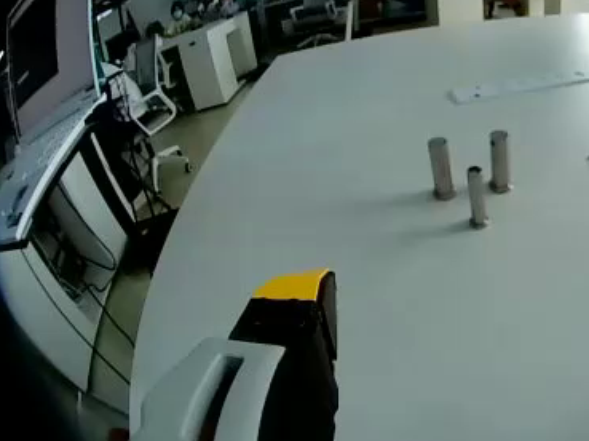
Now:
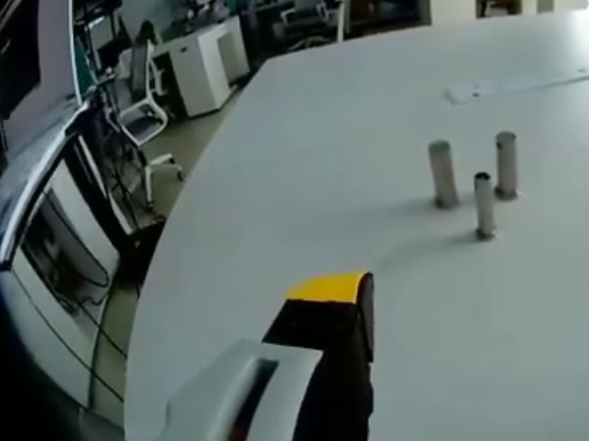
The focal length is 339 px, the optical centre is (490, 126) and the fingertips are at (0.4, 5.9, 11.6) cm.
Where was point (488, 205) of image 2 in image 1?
[480, 198]
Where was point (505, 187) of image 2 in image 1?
[498, 182]
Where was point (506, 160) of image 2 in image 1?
[499, 156]
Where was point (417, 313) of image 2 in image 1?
[410, 297]
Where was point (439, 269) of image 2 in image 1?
[433, 256]
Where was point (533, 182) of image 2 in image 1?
[525, 178]
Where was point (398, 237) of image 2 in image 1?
[395, 227]
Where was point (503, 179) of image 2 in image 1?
[496, 174]
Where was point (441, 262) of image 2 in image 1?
[435, 252]
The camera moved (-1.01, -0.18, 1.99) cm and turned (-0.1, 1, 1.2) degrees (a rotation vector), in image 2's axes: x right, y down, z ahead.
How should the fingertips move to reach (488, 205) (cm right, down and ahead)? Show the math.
Match in image 1: (480, 198)
Lens distortion: small
With the camera's turn undone = (480, 198) rotated by (0.1, -1, -1.2) degrees = (476, 198)
Disparity in x = 476 - 488 = -12 px
Pixels from centre = 476 - 490 = -14 px
Depth = (focal length × move right - pixels from centre × move ahead) / disparity = (339 × (-1.01) - (-14) × 1.99) / (-12) = (-342.39 - (-27.86)) / (-12) = -314.53 / (-12) = 26.2 cm
Right of the camera ≈ -0.2 cm
Down from the camera ≈ 6.3 cm
Offset = (right, down, depth) - fingertips = (-0.2, 6.3, 26.2) - (0.4, 5.9, 11.6) = (-0.6, 0.4, 14.6) cm
Between the fingers? no
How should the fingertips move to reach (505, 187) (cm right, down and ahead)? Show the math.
Match in image 1: (498, 182)
Lens distortion: too large to triangulate
Depth ≈ 32.0 cm
Right of the camera = (x - centre x) × depth / focal length = (505 - 490) × 32.0 / 339 = 1.4 cm
Down from the camera = (y - centre y) × depth / focal length = (187 - 126) × 32.0 / 339 = 5.8 cm
Offset = (right, down, depth) - fingertips = (1.4, 5.8, 32.0) - (0.4, 5.9, 11.6) = (1.0, -0.1, 20.4) cm
Between the fingers? no
